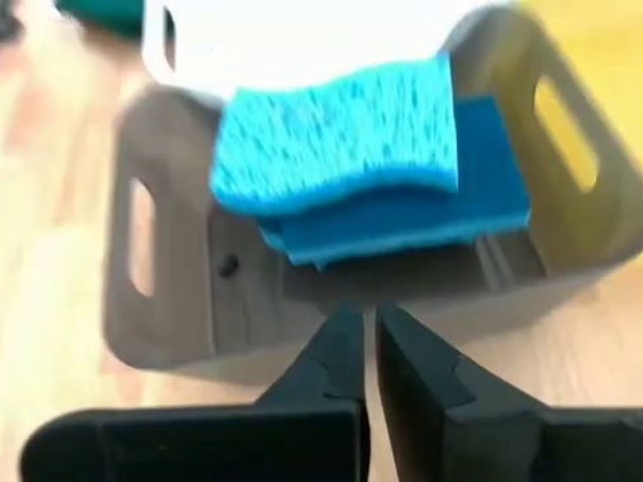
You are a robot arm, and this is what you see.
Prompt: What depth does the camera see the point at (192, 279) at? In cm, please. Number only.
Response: 23.7

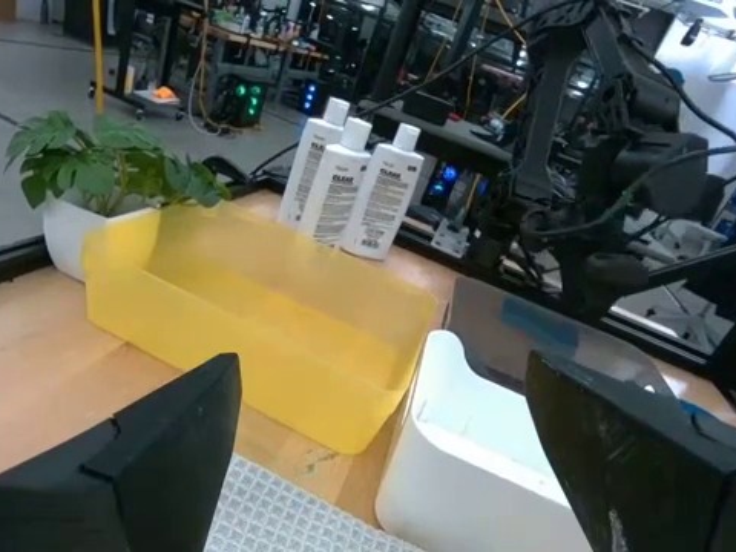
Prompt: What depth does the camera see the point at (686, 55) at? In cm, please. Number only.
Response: 320.8

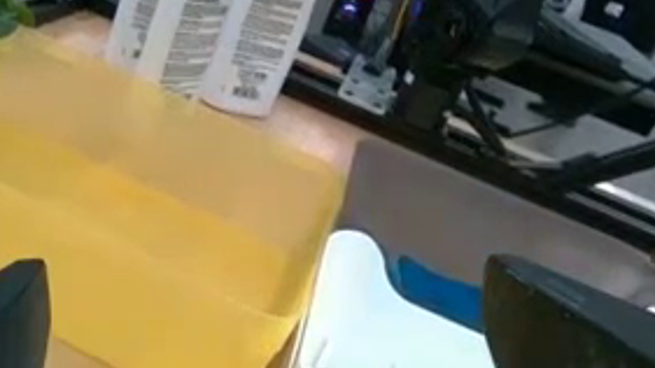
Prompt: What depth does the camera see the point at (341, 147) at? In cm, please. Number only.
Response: 70.7

